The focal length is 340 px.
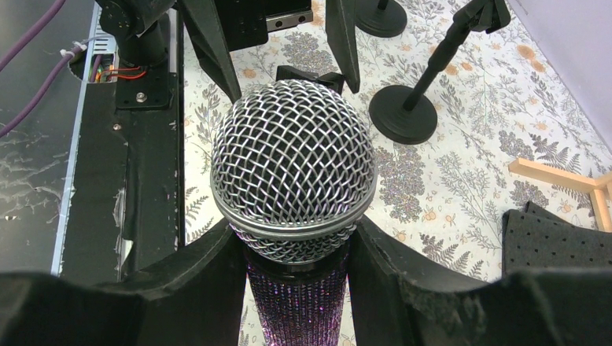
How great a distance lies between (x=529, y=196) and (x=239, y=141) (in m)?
0.553

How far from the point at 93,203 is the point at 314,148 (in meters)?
0.396

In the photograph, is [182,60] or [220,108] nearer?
[220,108]

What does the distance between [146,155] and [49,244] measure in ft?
0.474

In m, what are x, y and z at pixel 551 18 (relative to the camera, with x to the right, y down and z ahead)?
(0.506, -0.319, 0.702)

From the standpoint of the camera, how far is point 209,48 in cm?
22.3

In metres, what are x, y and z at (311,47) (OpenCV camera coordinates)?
(0.010, -0.218, 0.589)

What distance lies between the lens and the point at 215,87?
0.510 meters

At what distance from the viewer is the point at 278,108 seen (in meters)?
0.095

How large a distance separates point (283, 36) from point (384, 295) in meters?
0.579

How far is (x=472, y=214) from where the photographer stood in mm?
482

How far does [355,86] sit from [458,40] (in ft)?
0.763

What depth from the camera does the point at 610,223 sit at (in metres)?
0.495

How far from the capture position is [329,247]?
0.104 metres

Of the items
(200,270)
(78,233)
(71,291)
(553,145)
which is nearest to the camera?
(71,291)

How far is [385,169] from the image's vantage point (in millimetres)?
493

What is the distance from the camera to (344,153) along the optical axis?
0.305 feet

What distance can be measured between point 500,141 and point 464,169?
0.102 metres

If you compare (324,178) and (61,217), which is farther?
(61,217)

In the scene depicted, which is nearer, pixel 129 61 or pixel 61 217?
pixel 61 217

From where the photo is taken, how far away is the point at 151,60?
482 mm

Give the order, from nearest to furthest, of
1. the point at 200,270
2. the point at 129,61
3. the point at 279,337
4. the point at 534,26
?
the point at 200,270, the point at 279,337, the point at 129,61, the point at 534,26

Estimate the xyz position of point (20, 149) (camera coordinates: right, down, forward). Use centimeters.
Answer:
(-35.3, -3.0, 40.8)
